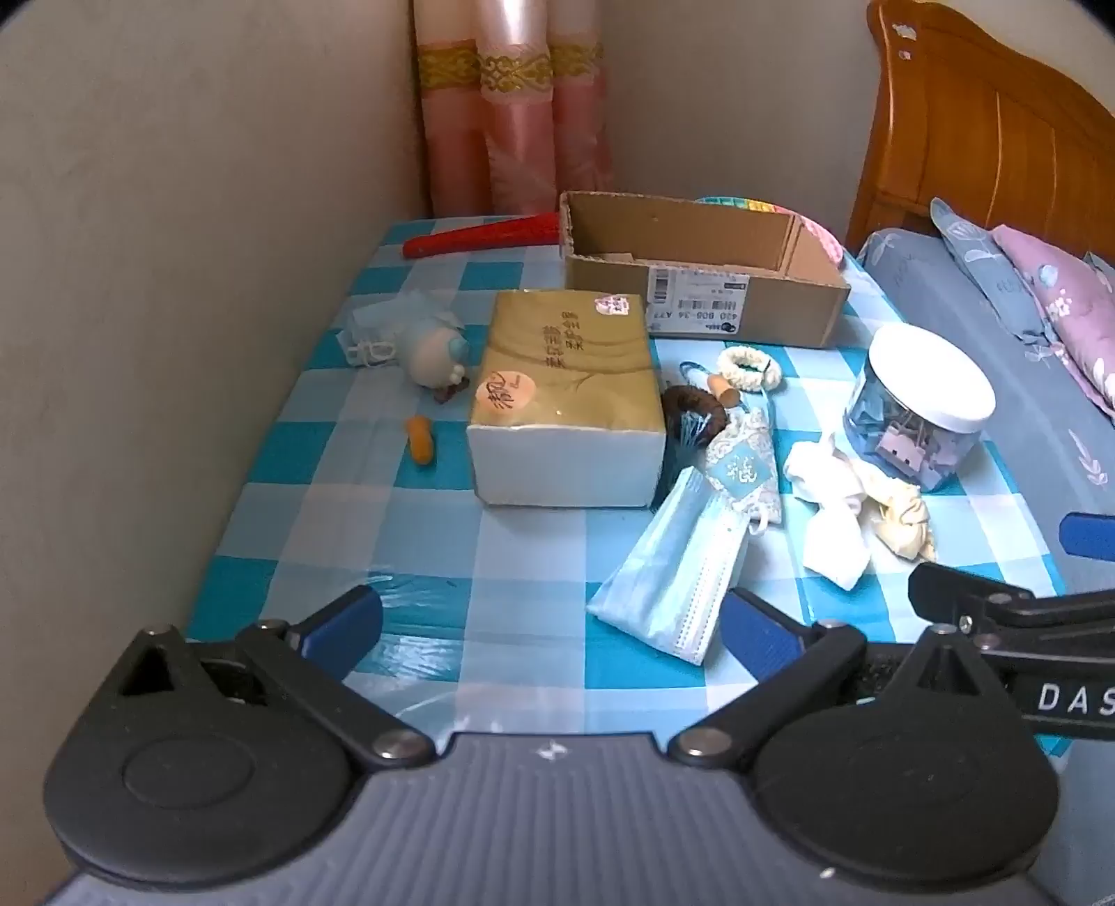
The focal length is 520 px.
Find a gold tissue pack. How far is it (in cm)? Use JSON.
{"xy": [565, 398], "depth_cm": 25.4}
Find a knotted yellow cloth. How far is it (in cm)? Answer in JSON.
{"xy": [903, 520], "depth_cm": 24.8}
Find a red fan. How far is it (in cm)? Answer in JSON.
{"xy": [481, 234], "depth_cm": 50.1}
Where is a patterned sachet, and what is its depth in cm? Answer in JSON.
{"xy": [743, 467], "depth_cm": 28.0}
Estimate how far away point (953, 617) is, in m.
0.114
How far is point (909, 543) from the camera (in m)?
0.244
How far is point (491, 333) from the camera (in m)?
0.295
